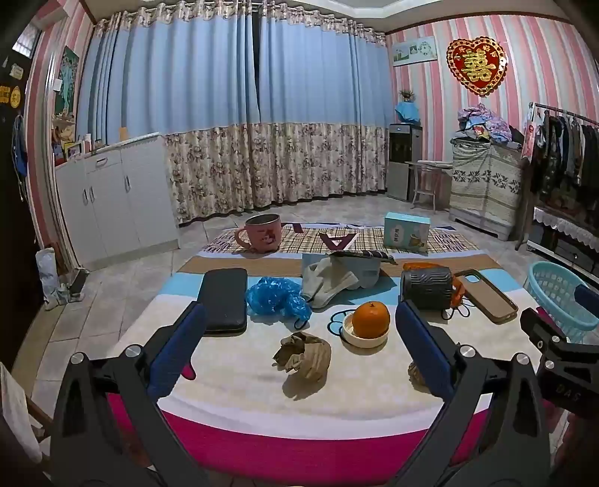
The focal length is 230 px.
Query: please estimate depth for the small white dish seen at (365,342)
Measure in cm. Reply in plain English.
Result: Around 24.4 cm.
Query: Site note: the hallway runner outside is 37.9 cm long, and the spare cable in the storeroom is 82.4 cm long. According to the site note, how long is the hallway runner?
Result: The hallway runner is 37.9 cm long.
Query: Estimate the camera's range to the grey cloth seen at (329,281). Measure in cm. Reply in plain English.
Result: About 34.4 cm.
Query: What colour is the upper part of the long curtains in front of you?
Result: The upper part of the curtains is light blue.
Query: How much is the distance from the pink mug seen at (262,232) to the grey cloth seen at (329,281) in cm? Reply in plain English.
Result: roughly 20.1 cm
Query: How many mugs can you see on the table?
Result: One mug.
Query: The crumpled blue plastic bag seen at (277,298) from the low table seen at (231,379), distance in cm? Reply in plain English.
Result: Just about 12.8 cm.
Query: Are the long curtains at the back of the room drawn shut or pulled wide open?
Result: The curtains are drawn almost fully shut.
